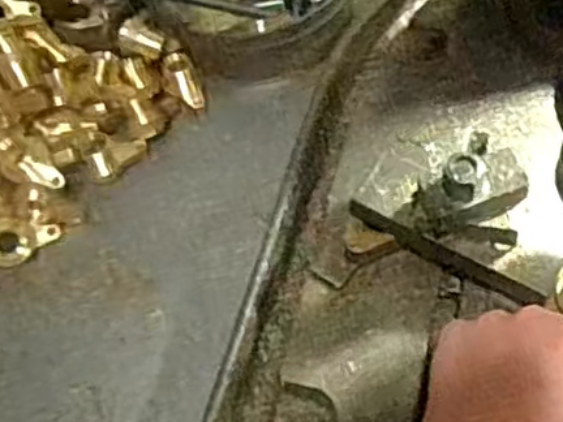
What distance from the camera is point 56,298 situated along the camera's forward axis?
1.897ft

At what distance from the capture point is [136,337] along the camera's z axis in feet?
1.812

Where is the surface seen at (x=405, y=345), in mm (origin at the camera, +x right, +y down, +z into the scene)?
(69, 73, 451)

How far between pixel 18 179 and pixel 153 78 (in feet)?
0.381

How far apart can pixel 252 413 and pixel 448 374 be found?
0.161 metres

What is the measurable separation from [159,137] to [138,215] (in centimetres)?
6.9

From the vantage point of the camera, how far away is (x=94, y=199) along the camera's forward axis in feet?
1.987

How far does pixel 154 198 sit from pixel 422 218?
231 mm

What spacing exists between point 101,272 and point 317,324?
7.26 inches

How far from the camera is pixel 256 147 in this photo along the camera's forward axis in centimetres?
62.7

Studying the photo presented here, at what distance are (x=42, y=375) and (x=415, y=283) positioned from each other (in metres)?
0.240

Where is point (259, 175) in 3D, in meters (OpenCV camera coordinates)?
(-0.012, -0.026, 0.614)

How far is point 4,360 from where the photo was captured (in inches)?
22.02

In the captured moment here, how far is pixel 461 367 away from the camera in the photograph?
351 millimetres

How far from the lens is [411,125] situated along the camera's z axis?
1.723 ft

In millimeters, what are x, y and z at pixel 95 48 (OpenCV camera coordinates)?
(-127, -116, 624)

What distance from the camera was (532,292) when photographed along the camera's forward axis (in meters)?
0.428

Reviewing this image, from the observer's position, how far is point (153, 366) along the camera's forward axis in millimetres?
542
